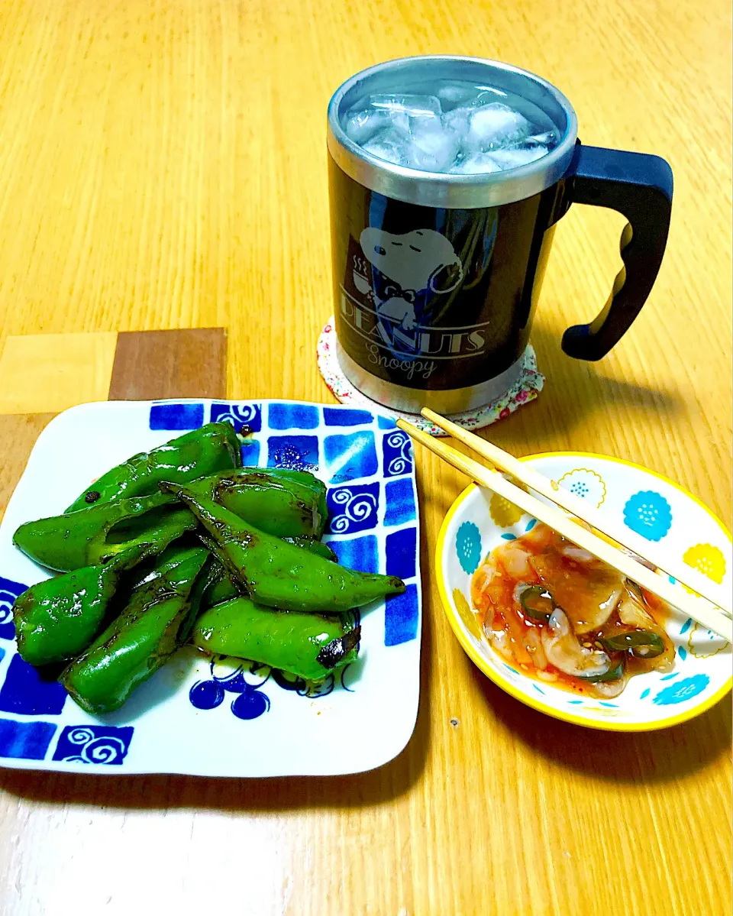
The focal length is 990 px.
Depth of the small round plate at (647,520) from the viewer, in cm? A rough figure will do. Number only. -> 35
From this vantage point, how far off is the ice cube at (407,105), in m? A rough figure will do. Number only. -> 0.36
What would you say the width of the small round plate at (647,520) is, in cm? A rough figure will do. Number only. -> 11
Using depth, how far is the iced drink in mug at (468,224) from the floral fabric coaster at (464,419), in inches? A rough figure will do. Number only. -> 4
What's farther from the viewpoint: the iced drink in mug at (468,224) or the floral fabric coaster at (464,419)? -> floral fabric coaster
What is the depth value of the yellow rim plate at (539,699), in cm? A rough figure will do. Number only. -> 30
